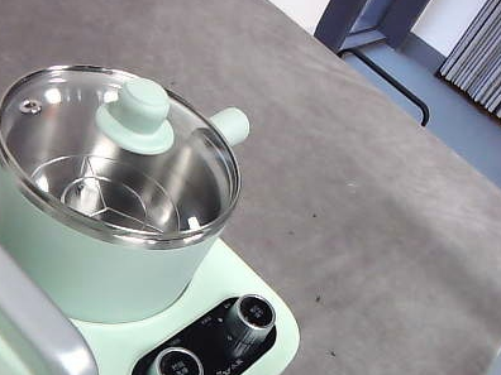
What gripper opening do I need for the lid knob at (132, 121)?
Answer: 1.6 inches
camera to the lid knob at (132, 121) distance pls
Answer: 13.4 inches
